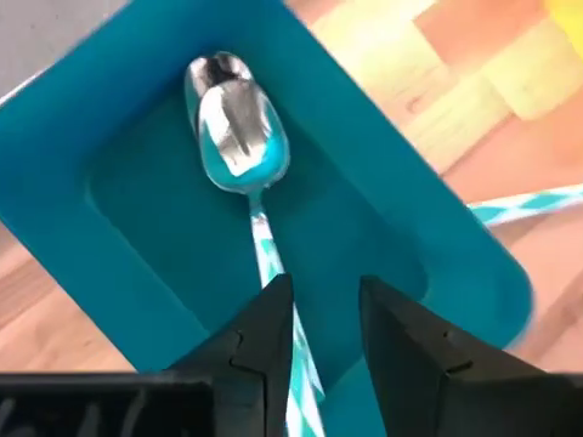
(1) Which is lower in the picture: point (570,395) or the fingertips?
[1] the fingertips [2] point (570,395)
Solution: 2
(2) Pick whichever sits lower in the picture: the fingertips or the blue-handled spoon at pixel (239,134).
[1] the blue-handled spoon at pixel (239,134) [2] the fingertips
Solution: 2
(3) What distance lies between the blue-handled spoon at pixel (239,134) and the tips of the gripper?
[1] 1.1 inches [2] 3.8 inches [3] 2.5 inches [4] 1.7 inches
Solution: 2
